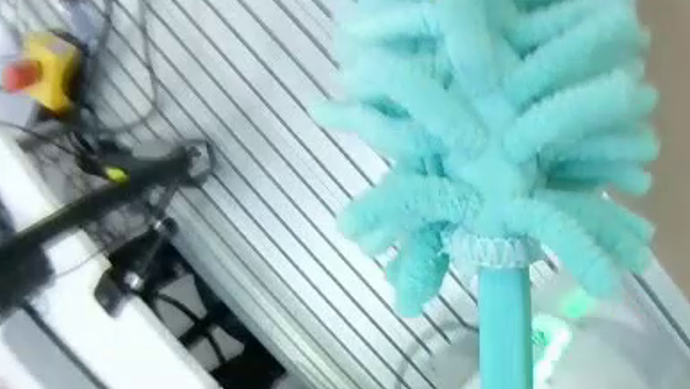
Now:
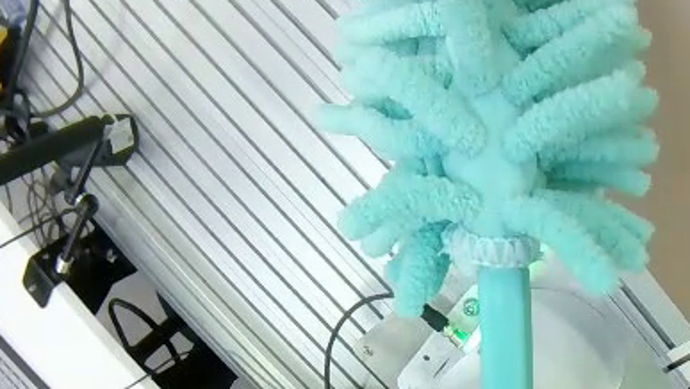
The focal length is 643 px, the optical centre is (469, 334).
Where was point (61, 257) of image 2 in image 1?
[135, 273]
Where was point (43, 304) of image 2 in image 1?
[115, 316]
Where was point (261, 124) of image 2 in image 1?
[340, 158]
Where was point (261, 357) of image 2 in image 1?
[327, 369]
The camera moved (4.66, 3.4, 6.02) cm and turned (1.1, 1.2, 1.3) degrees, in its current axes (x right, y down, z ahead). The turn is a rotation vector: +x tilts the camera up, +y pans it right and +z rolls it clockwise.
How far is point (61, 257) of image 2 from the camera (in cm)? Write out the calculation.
Match in image 1: (135, 273)
Lens distortion: too large to triangulate
Depth ≈ 59.3 cm
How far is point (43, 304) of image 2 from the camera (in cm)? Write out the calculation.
Match in image 1: (115, 316)
Lens distortion: too large to triangulate
Depth ≈ 61.9 cm
